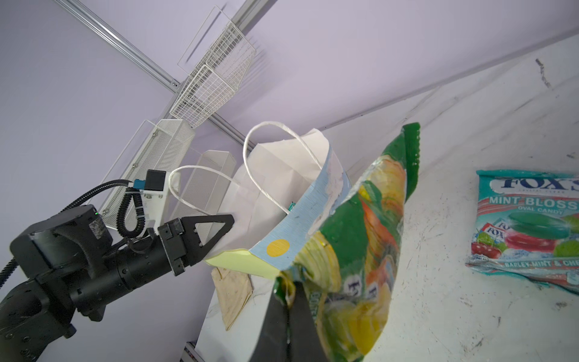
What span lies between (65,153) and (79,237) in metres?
0.495

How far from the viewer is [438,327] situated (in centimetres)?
29.7

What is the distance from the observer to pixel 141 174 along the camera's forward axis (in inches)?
24.64

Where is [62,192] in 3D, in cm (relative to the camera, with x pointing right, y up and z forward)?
(-57.7, -3.8, 52.5)

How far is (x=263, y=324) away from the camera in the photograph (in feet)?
0.225

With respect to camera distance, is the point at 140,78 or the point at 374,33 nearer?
the point at 374,33

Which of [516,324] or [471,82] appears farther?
[471,82]

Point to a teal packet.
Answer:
(526, 225)

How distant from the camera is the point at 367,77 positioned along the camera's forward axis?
54.6cm

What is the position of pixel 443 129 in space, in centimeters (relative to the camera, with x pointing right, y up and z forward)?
(33.4, 9.3, 42.9)

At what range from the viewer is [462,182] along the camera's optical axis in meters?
0.361

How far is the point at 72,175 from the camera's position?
1.775ft

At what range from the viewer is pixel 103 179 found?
568mm

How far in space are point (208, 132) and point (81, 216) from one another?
64.7 centimetres

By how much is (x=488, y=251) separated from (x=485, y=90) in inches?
12.13

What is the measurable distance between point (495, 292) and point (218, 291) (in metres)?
0.689

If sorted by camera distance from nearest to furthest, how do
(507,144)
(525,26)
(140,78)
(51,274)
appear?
(51,274)
(507,144)
(525,26)
(140,78)

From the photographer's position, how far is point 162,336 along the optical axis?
0.635m
